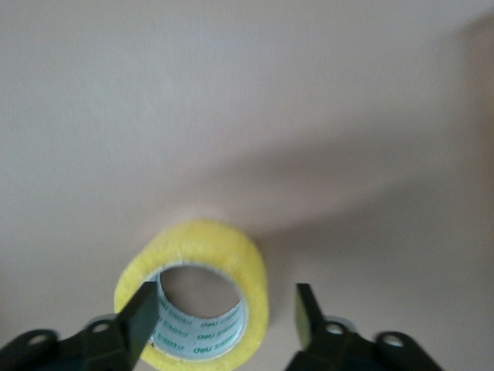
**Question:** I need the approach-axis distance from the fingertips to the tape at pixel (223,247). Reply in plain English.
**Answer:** Something like 26mm.

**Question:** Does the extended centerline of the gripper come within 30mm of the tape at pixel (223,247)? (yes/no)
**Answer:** yes

